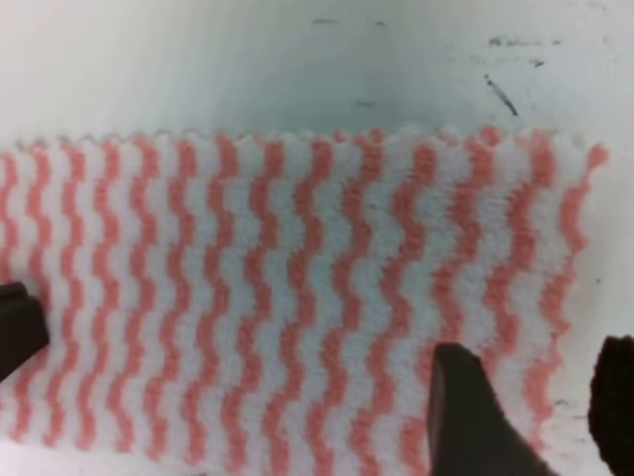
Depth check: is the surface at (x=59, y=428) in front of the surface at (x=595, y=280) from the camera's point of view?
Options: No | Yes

No

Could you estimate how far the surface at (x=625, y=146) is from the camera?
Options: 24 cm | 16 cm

16 cm

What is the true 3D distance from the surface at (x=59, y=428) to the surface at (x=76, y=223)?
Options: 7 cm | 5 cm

7 cm

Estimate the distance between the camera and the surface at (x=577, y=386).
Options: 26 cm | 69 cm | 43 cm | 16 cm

16 cm

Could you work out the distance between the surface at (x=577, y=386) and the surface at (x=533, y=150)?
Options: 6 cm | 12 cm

6 cm

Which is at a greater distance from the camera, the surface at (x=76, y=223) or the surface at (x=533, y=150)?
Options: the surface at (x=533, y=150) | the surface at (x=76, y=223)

the surface at (x=76, y=223)

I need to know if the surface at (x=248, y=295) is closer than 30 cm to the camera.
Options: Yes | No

Yes

